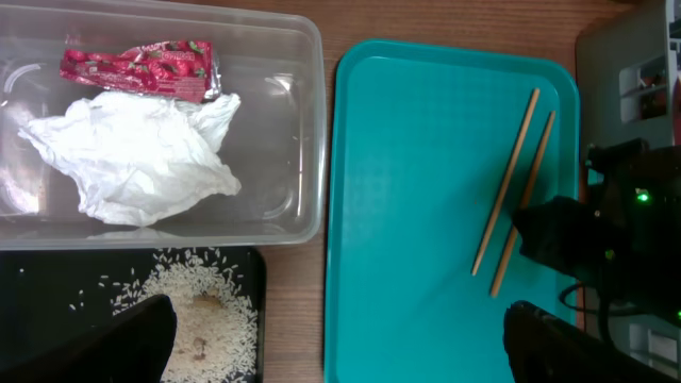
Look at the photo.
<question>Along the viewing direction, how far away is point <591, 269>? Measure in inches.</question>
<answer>Roughly 11.3 inches</answer>
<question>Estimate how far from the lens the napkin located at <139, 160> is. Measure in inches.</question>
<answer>Roughly 12.8 inches</answer>
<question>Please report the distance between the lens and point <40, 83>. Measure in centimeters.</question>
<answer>Roughly 33.7 centimeters</answer>
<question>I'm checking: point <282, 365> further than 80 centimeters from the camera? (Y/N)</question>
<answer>N</answer>
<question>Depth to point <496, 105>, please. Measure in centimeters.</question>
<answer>Roughly 42.1 centimeters</answer>
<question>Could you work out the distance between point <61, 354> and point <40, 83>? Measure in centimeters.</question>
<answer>Roughly 39.3 centimeters</answer>
